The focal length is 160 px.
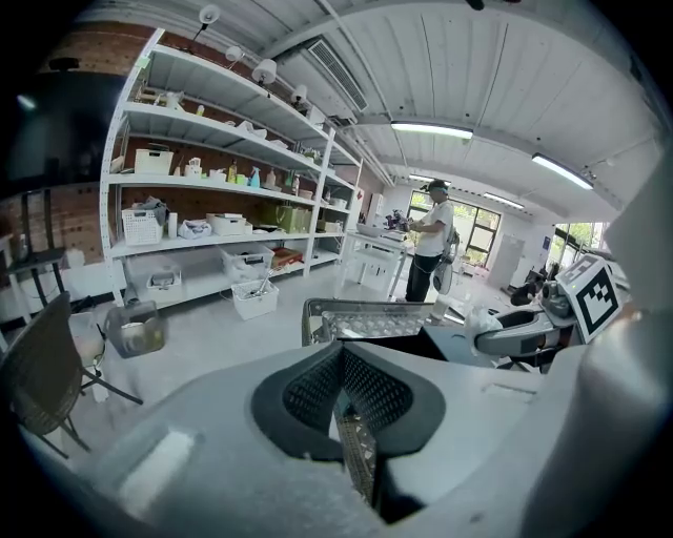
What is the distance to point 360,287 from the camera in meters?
2.293

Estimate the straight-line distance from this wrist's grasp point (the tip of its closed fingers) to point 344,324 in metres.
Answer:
0.346

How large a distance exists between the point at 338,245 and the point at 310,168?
1562 mm

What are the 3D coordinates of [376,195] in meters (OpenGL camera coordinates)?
(1.289, 2.343, -5.003)

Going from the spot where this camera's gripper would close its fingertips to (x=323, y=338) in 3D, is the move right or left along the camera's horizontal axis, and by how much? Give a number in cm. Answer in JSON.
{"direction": "left", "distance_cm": 4.5}

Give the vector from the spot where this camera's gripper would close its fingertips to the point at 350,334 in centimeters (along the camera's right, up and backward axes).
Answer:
(2.5, -13.1, -29.3)

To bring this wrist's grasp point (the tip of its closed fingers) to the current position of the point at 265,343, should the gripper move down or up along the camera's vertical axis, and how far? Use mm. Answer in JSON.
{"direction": "down", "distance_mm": 519}

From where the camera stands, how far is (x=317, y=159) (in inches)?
67.32

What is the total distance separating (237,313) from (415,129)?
3.236 m

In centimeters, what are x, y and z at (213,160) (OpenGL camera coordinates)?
(-128.1, 108.9, -120.7)

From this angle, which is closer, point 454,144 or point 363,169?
point 454,144

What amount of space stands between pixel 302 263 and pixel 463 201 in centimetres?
609.7

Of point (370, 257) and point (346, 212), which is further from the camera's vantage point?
point (346, 212)

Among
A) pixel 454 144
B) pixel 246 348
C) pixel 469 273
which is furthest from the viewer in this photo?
pixel 469 273

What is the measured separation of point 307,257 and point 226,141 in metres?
1.615

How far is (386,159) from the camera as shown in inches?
153.73

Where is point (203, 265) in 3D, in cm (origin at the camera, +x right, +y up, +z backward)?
(-144.6, 0.4, -140.6)

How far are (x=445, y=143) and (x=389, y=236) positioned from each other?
273.3cm

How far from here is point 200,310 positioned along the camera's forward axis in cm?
106.7

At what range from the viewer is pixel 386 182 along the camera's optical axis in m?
5.169

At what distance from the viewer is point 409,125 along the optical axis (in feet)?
5.737

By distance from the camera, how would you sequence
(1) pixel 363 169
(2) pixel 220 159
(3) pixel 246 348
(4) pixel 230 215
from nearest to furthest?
(3) pixel 246 348
(4) pixel 230 215
(2) pixel 220 159
(1) pixel 363 169

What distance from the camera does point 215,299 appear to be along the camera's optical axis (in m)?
1.247

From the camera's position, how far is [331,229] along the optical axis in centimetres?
255.3

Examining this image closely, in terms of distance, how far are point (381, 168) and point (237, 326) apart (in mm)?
4717

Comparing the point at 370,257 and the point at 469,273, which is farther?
the point at 469,273

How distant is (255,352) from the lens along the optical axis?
0.943 metres
